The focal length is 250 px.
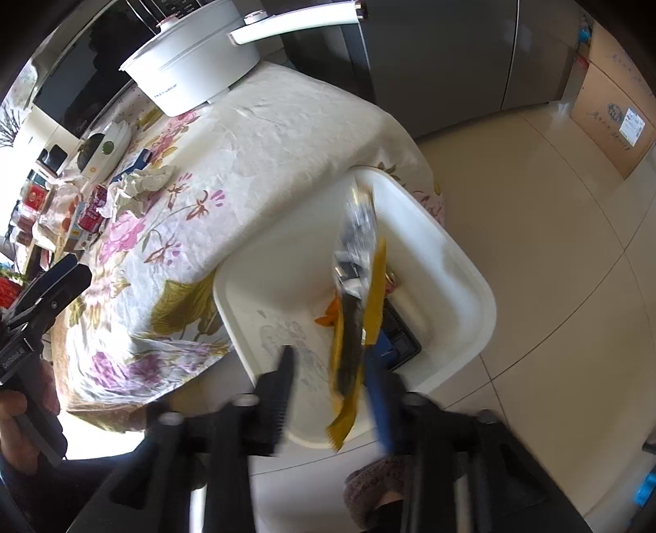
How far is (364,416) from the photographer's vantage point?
0.620 feet

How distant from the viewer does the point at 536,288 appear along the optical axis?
388 mm

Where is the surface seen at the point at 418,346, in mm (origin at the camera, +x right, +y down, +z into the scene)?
(144, 94, 384)

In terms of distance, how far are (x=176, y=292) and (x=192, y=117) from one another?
1.077 ft

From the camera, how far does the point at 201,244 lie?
208 millimetres

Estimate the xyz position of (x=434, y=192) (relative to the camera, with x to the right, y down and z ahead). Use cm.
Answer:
(14.2, -12.9, 30.4)

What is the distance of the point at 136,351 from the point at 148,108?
623mm

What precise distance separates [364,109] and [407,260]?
195 mm

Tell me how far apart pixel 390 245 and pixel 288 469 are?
1.585 ft

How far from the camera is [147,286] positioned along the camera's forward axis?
0.709ft

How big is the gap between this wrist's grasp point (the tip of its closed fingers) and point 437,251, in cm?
15.8

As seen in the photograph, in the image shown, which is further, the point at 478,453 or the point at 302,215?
the point at 302,215

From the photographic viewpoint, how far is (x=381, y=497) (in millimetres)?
287

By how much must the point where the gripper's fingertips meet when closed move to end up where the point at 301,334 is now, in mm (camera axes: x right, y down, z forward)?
(-47, 38, 274)

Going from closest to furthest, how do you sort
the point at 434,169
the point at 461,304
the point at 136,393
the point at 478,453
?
the point at 478,453 < the point at 461,304 < the point at 136,393 < the point at 434,169

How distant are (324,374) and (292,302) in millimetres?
128

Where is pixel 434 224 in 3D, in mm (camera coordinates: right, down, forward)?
(94, -57, 209)

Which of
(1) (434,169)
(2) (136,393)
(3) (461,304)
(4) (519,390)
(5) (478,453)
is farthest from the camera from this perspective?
(1) (434,169)

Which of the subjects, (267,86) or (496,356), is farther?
(496,356)

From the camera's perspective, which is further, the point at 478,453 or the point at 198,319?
the point at 198,319

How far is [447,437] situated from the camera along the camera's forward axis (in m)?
0.059

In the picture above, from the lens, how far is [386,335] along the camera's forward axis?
391 mm

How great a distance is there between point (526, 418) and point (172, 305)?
2.004ft

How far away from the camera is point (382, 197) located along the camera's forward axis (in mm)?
259

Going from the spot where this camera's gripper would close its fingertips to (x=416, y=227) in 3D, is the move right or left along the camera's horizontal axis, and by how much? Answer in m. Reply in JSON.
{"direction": "right", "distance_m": 0.085}

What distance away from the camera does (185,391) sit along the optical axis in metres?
0.529

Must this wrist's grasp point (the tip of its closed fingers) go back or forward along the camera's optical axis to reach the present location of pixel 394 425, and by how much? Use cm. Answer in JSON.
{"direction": "back", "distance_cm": 6.2}
